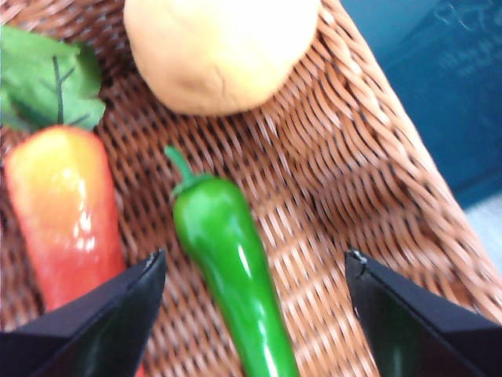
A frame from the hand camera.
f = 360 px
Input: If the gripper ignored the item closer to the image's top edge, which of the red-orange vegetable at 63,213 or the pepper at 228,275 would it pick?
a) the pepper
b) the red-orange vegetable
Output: a) the pepper
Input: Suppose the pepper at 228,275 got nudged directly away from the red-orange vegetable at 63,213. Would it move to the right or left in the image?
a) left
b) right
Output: b) right
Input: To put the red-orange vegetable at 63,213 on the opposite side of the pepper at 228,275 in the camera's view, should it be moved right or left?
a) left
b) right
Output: b) right
